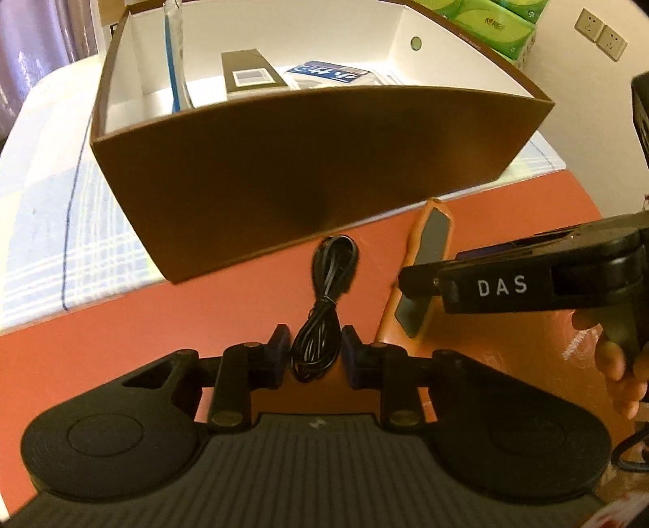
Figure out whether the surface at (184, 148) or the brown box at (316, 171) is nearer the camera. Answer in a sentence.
Comparing how far the brown box at (316, 171) and the surface at (184, 148) are from the camera, the nearer is the surface at (184, 148).
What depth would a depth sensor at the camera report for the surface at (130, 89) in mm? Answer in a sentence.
The distance between the lens and the surface at (130, 89) is 173 millimeters.
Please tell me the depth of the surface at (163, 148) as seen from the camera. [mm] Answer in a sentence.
Looking through the camera, the surface at (163, 148) is about 95 millimeters away.
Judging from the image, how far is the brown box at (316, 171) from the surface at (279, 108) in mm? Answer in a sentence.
The straight-line distance between the brown box at (316, 171) and the surface at (279, 108) is 49 millimeters.
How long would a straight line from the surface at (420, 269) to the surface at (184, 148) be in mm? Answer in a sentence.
From the surface at (420, 269) to the surface at (184, 148) it is 131 millimeters.
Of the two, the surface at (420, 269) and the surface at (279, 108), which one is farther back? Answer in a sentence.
Out of the surface at (420, 269) and the surface at (279, 108), the one further from the camera is the surface at (420, 269).
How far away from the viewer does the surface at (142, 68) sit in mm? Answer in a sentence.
In camera coordinates, the surface at (142, 68) has a depth of 235 millimeters.
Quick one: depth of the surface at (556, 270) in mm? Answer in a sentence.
The surface at (556, 270) lies at roughly 75 millimeters from the camera.
